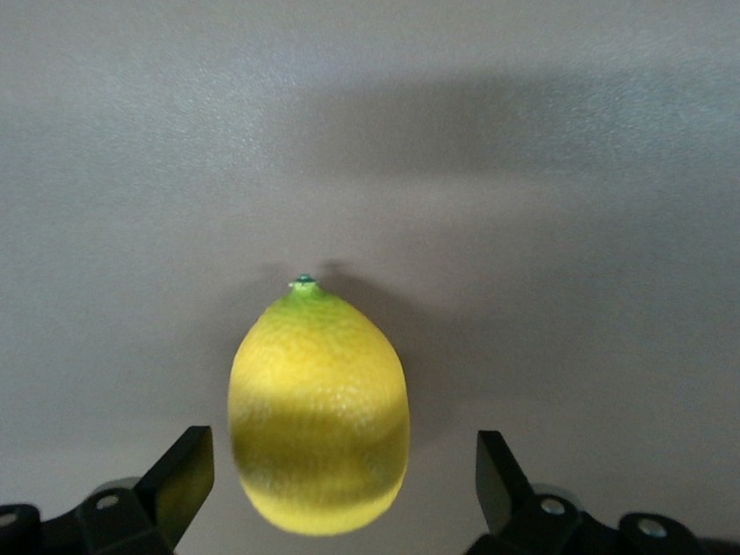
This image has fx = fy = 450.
Estimate the depth separation of the spot at x=245, y=259 relative to the lemon seen at x=319, y=415. Report lengths in millimetres. A rough figure will do.
Answer: 42 millimetres
Estimate the depth separation of the spot at x=195, y=360 relative to the spot at x=212, y=66. Report lengths in millimetres. A rough figure will do.
Answer: 37 millimetres
Tell me the distance between the camera and the spot at x=6, y=312. Report lengths in millimetres. A rough figure will do.
Answer: 184 millimetres
The spot at x=638, y=169: less than 300 millimetres from camera? Return a boolean.
Answer: true
